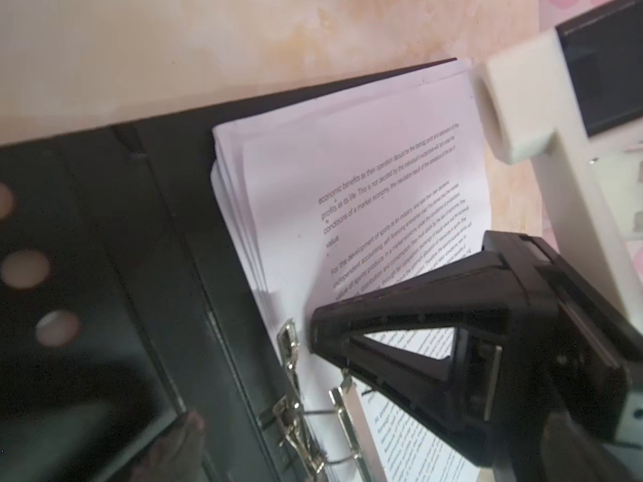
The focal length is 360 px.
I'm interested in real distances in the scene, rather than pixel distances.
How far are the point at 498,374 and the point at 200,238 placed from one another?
0.344ft

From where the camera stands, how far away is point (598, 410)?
0.280 ft

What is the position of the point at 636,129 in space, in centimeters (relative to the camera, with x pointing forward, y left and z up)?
(8.7, -8.8, 2.9)

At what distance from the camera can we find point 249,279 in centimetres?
13.1

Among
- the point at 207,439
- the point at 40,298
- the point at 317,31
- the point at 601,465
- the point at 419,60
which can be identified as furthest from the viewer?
the point at 419,60

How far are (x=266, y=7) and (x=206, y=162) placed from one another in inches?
2.46

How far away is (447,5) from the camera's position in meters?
0.244

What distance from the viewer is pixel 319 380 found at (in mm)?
155

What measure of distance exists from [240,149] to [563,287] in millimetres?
122

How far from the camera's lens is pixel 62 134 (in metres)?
0.094

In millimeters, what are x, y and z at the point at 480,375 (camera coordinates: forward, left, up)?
(122, -57, -45)

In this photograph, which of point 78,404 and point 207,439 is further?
point 207,439

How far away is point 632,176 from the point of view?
10.3 centimetres

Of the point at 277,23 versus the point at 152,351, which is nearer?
the point at 152,351

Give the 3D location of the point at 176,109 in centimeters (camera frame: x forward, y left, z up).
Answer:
(11.5, 4.3, 3.8)

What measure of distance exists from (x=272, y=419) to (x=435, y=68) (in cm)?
21.6

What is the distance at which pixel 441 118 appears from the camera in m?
0.233

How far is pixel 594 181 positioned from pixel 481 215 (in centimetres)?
20.5

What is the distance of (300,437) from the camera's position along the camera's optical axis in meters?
0.150

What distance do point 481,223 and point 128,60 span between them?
0.870 feet

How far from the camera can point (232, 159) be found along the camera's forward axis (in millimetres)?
123

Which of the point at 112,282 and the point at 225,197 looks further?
the point at 225,197

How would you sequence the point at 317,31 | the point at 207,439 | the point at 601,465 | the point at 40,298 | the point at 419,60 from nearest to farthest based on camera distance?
the point at 601,465, the point at 40,298, the point at 207,439, the point at 317,31, the point at 419,60
